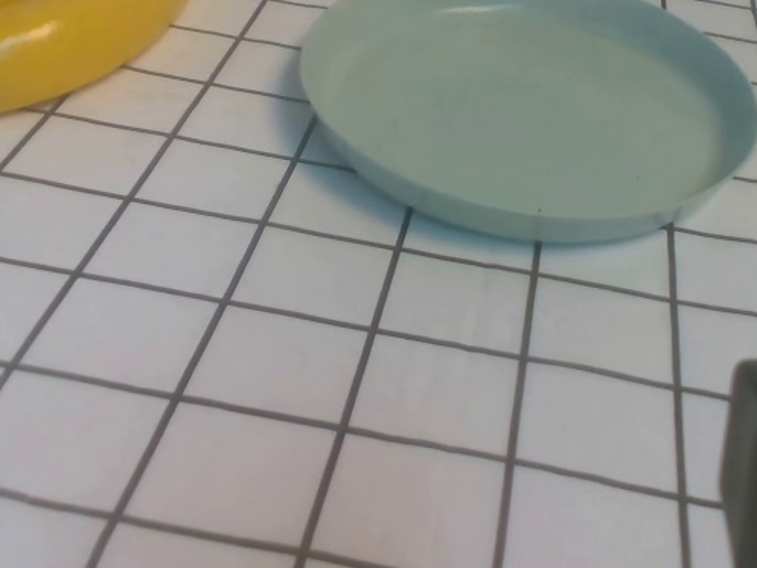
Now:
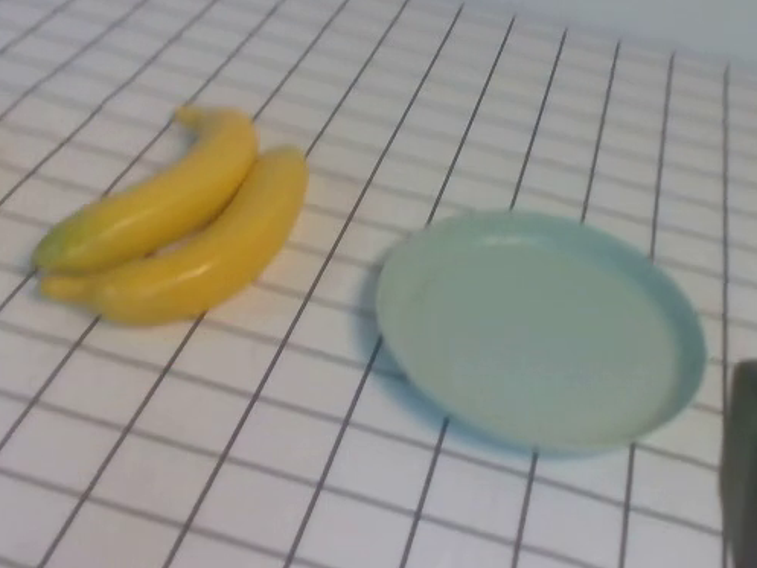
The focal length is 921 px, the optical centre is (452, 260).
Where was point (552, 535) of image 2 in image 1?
[571, 343]
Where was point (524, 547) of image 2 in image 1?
[532, 360]
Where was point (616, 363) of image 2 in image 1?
[635, 137]
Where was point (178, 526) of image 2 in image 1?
[3, 363]
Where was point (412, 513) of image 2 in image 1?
[365, 329]
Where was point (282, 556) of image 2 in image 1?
[167, 394]
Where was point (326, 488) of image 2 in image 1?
[235, 303]
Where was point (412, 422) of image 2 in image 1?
[359, 219]
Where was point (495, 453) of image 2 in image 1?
[480, 249]
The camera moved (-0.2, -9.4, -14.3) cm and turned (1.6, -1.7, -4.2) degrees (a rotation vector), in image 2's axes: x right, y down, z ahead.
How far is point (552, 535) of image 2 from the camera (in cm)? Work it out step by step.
In image 1: (571, 343)
Lens distortion: small
Corrected for the turn = (571, 343) rotated by (-1.6, 1.7, 4.2) degrees = (592, 379)
Parallax in y = 379 - 535 = -156 px
Pixels from centre = 379 - 260 = 119 px
Depth = (focal length * move down - pixels from centre * move ahead) / parallax = (921 * (-9.4) - 119 * (-14.3)) / (-156) = (-8657.4 - (-1701.7)) / (-156) = -6955.7 / (-156) = 44.6 cm
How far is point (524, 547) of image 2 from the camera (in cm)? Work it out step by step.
In image 1: (532, 360)
Lens distortion: small
Corrected for the turn = (532, 360) rotated by (-1.6, 1.7, 4.2) degrees = (551, 393)
Parallax in y = 393 - 547 = -154 px
Pixels from centre = 393 - 260 = 133 px
Depth = (focal length * move down - pixels from centre * move ahead) / parallax = (921 * (-9.4) - 133 * (-14.3)) / (-154) = (-8657.4 - (-1901.9)) / (-154) = -6755.5 / (-154) = 43.9 cm
